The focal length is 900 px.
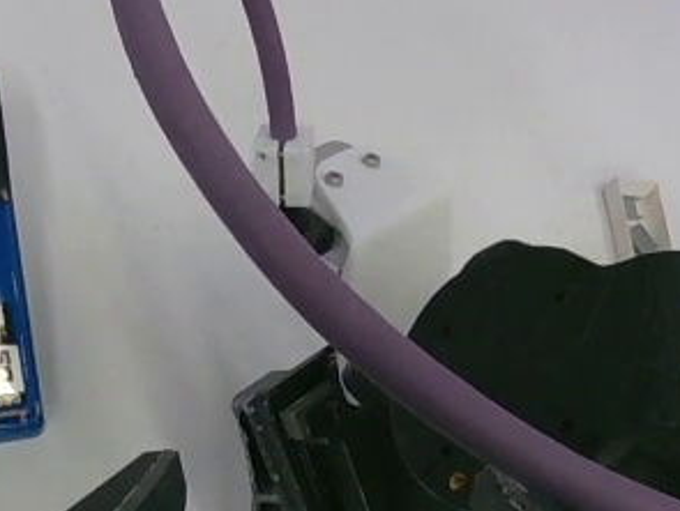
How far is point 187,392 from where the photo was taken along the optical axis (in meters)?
0.39

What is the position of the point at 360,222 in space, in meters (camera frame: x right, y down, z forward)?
(0.006, -0.009, 0.261)

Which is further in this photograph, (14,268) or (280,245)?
(14,268)

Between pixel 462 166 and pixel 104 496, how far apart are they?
40.3 cm

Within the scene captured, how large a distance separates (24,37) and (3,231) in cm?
13.3

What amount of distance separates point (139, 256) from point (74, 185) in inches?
1.73

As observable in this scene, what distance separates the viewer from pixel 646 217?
0.53 metres

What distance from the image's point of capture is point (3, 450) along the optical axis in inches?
13.83

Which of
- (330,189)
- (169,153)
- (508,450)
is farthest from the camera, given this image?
(169,153)

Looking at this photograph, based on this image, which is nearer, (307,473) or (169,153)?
(307,473)

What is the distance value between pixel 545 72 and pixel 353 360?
1.557 feet

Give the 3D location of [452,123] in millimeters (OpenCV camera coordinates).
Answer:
(62, -72, 511)

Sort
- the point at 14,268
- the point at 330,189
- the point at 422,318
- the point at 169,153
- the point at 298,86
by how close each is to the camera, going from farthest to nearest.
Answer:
the point at 298,86, the point at 169,153, the point at 14,268, the point at 330,189, the point at 422,318

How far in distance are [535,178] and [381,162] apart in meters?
0.25

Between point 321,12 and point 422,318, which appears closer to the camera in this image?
point 422,318

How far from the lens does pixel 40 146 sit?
41.4 cm

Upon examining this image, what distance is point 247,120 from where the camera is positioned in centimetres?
46.2

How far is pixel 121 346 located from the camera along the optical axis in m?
0.39

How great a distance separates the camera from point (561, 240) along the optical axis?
505mm

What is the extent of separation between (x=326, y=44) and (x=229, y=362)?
0.19 metres

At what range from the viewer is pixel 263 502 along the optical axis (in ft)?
0.97

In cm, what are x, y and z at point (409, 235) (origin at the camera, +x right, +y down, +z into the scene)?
(2.1, -0.5, 27.6)

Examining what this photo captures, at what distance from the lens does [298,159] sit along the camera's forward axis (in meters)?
0.27
